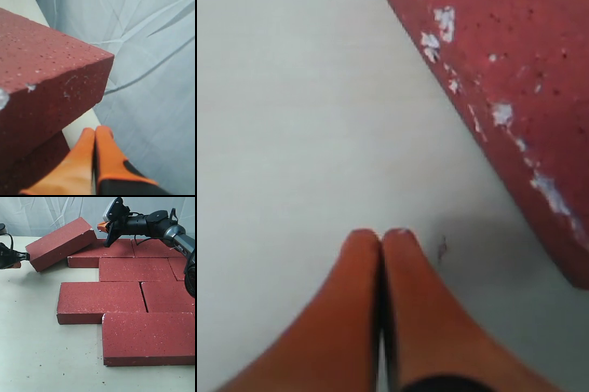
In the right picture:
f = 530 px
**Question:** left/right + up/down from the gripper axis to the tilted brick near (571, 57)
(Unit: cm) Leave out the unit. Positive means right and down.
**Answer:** (+4.3, -4.5)

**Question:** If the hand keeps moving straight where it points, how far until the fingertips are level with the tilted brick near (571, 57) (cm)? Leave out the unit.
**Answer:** 1.9

